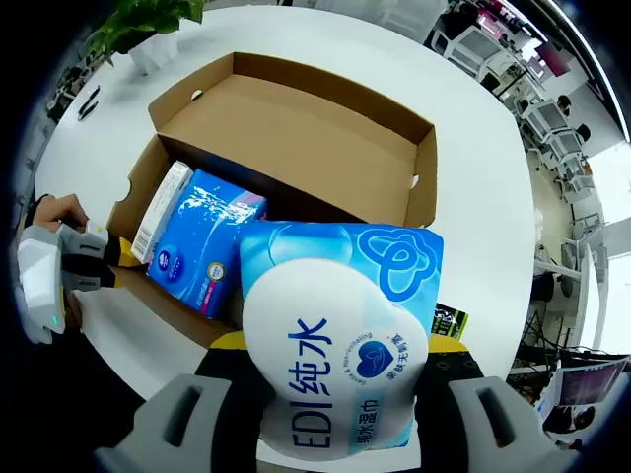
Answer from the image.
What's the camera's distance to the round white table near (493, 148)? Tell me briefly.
That's 14.6 inches.
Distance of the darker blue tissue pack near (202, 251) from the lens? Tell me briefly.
Estimated at 6.8 inches.
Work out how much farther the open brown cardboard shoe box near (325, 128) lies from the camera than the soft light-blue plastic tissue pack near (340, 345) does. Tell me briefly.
5.3 inches behind.
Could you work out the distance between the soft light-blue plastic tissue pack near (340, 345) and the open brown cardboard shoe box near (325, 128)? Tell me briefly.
I get 8.2 inches.
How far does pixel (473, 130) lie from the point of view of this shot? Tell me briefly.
Roughly 14.3 inches.
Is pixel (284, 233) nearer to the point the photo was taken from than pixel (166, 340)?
Yes.
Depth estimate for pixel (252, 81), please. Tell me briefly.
8.2 inches.
